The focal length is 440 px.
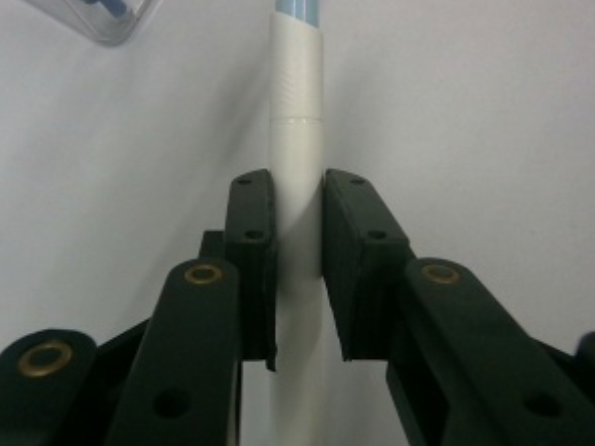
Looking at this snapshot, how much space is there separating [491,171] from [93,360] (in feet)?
0.401

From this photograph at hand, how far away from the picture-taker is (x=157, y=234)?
0.132m

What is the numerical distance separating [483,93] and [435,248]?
0.165 feet

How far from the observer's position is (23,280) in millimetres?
129

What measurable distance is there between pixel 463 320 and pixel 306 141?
45 mm

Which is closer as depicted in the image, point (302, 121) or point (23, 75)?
point (302, 121)

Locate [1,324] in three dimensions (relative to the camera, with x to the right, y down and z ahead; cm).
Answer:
(-9.2, 3.2, 12.8)

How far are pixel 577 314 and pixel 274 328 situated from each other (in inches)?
4.00

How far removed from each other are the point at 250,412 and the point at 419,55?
0.121 meters

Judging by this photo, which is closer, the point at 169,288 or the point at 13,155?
the point at 169,288

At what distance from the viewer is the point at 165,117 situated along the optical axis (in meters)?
0.135

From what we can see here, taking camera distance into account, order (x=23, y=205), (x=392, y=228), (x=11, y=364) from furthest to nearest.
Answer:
1. (x=23, y=205)
2. (x=392, y=228)
3. (x=11, y=364)

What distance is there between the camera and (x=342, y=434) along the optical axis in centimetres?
12.9

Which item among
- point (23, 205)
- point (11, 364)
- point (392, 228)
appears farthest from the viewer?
point (23, 205)

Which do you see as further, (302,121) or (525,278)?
(525,278)

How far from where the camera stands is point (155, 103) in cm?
13.5

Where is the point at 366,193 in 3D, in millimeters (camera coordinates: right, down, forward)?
(14, -6, 93)

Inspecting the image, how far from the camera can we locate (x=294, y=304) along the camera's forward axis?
95 millimetres

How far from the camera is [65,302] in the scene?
12.9 cm

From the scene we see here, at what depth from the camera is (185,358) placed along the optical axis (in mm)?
56

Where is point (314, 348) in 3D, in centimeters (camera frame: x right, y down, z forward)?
(0.4, 2.7, 9.4)

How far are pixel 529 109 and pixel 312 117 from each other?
8.5 centimetres

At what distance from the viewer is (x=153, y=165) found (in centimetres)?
13.4
